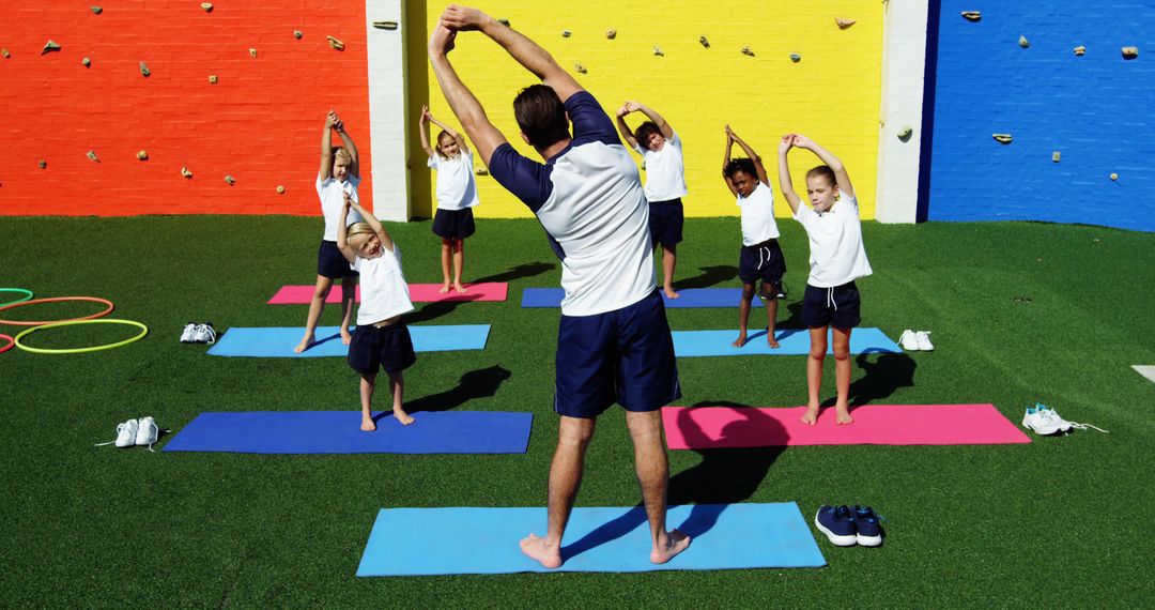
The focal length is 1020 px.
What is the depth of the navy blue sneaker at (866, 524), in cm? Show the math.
Edge pixels: (866, 506), (872, 547)
True span across the line of sight ≈ 18.8 cm
Apparent span = sqrt((872 - 866)^2 + (547 - 506)^2) = 41 px
Distance from the camera = focal length * true span / apparent span = 1020 * 18.8 / 41 = 467.7 cm
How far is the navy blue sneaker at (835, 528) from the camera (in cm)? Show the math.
Edge pixels: (814, 523), (855, 523)
True span across the line of sight ≈ 18.9 cm
Apparent span = 855 - 814 = 41 px
Distance from the camera = focal length * true span / apparent span = 1020 * 18.9 / 41 = 470.2 cm
